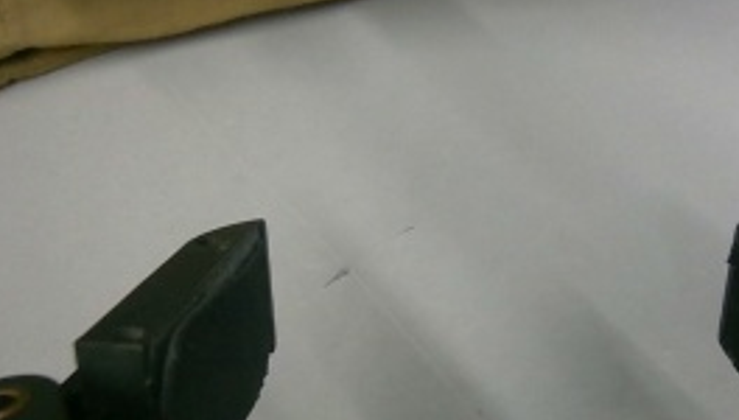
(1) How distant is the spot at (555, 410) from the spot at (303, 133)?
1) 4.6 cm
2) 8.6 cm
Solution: 2
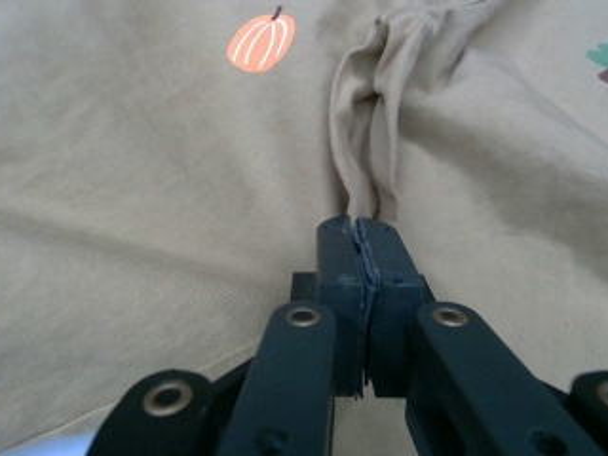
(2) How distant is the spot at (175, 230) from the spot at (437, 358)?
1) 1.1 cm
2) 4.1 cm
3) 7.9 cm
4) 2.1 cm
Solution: 3
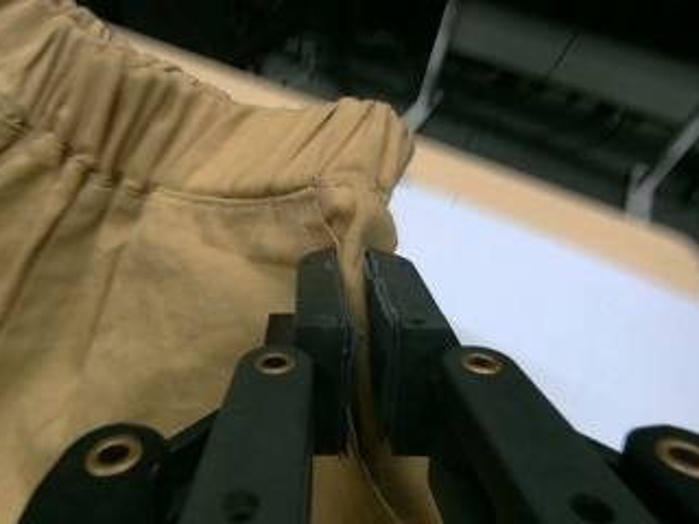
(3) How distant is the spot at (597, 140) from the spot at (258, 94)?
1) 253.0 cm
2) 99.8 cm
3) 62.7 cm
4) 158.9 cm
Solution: 4
